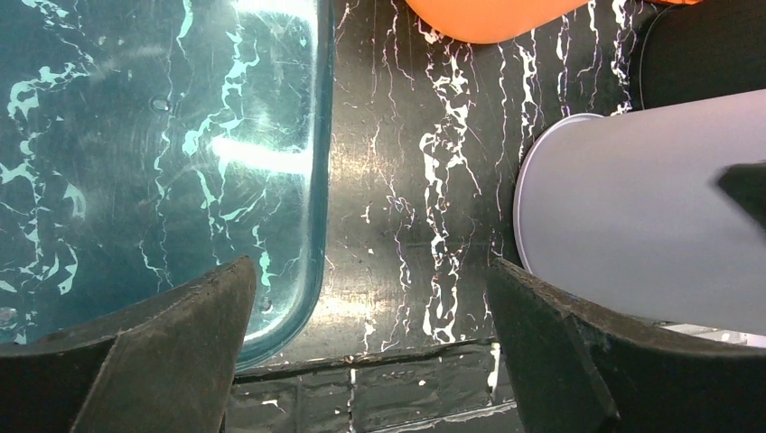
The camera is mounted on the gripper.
Which direction, left or right, aligns the end effector with the white container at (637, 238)?
Answer: Right.
Tell me the along-axis distance from the gripper's tips to the white container.
Answer: 11.6 cm.
